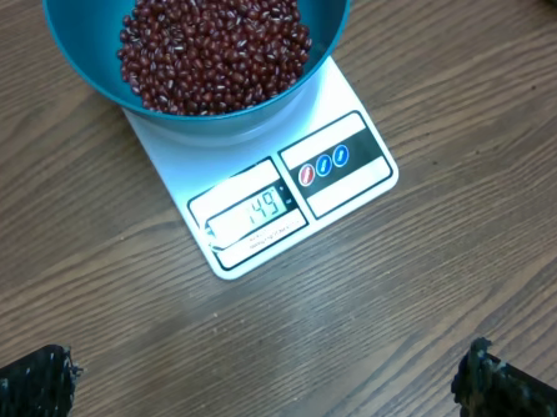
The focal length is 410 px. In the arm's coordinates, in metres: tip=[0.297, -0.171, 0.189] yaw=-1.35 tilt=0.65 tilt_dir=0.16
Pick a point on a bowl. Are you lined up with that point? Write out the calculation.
Bowl: pixel (83, 56)
Going straight down, the gripper lands at: (258, 327)
Offset right in the image ≈ -0.102 m
Offset up in the image ≈ 0.152 m
Image right, in the arm's axes = (cos(yaw), sin(yaw)) = (cos(-1.35), sin(-1.35)) = (0.219, -0.976)
Image up, in the arm's axes = (-sin(yaw), cos(yaw)) = (0.976, 0.219)
Move = offset right · image right + offset up · image up = -0.102 · (0.219, -0.976) + 0.152 · (0.976, 0.219) = (0.126, 0.133) m
Target = tip + move = (0.297, -0.171) + (0.126, 0.133) = (0.423, -0.038) m
Length of the move = √(0.126² + 0.133²) = 0.183 m
Lined up (within 0.02 m)? 0.183 ≥ 0.02, so no
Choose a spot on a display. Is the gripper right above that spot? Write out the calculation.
Display: pixel (257, 210)
Going straight down, the gripper lands at: (258, 327)
Offset right in the image ≈ -0.001 m
Offset up in the image ≈ 0.081 m
Image right, in the arm's axes = (cos(yaw), sin(yaw)) = (cos(-1.35), sin(-1.35)) = (0.219, -0.976)
Image up, in the arm's axes = (-sin(yaw), cos(yaw)) = (0.976, 0.219)
Move = offset right · image right + offset up · image up = -0.001 · (0.219, -0.976) + 0.081 · (0.976, 0.219) = (0.079, 0.019) m
Target = tip + move = (0.297, -0.171) + (0.079, 0.019) = (0.376, -0.152) m
Length of the move = √(0.079² + 0.019²) = 0.081 m
Lined up (within 0.02 m)? 0.081 ≥ 0.02, so no
